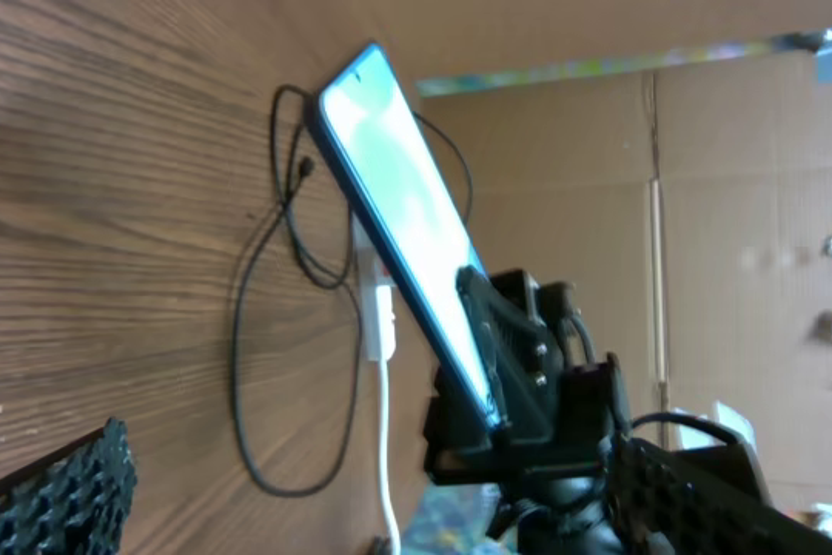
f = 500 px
Pointing the fingers straight at the phone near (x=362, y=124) calls for a shift of 0 centimetres left and 4 centimetres up.
Projected onto the approach axis, the distance from the fingertips to the phone comes to 10 centimetres.
